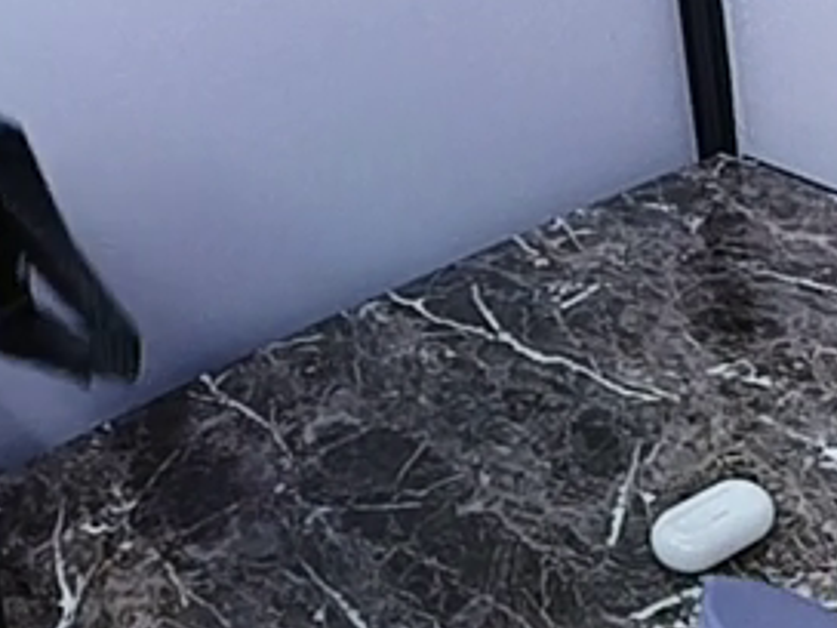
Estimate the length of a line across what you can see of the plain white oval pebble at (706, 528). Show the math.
Real size ≈ 6.5 cm
Edges: (657, 553), (770, 497)
Size in the image = √((770 − 657)² + (553 − 497)²) = 126 px
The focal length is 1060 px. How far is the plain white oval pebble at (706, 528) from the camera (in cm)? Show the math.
Distance = focal length × real size / size in the image = 1060 × 6.5 / 126 = 54.7 cm
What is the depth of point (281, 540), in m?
0.60
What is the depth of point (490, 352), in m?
0.73
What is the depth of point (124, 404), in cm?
79.8
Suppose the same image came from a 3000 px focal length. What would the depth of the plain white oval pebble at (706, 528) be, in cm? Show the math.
Distance = focal length × real size / size in the image = 3000 × 6.5 / 126 = 154.8 cm
